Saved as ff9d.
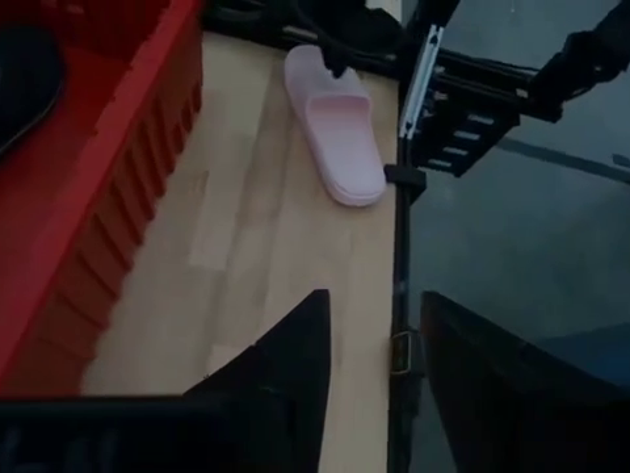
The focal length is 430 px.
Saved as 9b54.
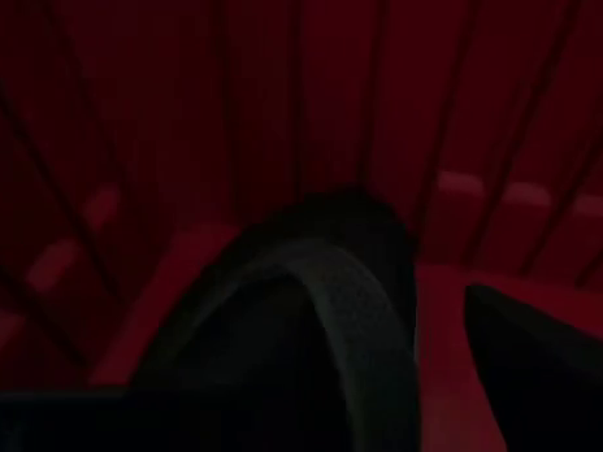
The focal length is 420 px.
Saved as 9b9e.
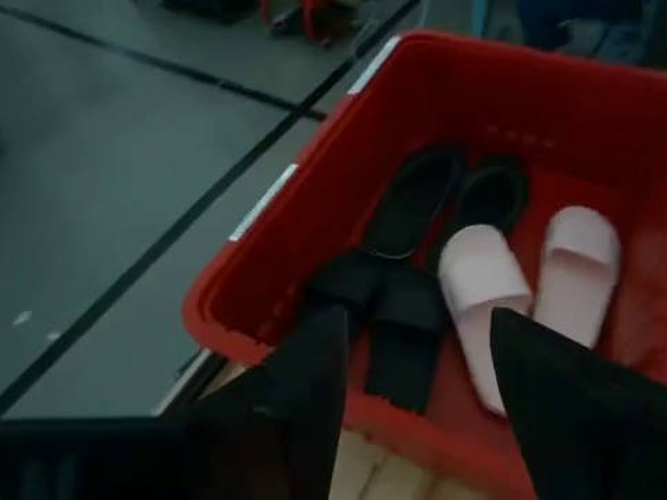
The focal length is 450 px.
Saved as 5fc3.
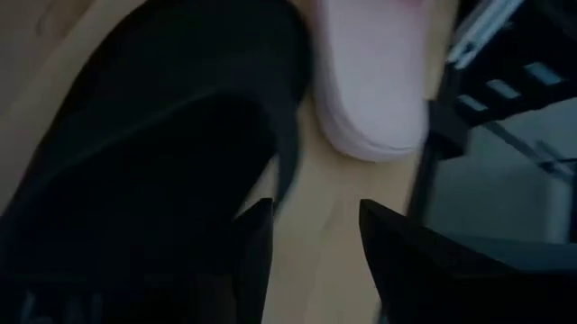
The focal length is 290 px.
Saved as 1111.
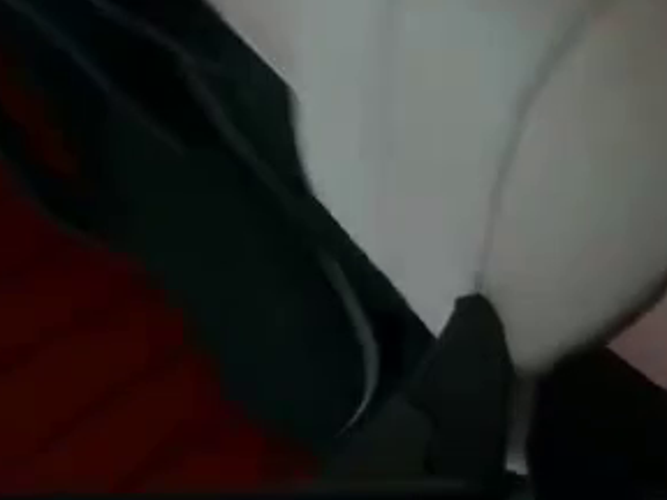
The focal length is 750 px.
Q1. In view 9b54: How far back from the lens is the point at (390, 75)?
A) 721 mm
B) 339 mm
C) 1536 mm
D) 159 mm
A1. D

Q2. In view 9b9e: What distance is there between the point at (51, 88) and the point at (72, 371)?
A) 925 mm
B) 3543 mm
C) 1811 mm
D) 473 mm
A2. C

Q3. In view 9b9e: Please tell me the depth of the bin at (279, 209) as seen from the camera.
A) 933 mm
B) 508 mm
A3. B

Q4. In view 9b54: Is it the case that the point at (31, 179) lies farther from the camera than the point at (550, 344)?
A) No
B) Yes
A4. B

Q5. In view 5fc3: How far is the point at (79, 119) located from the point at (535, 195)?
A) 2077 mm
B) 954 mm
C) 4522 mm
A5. A

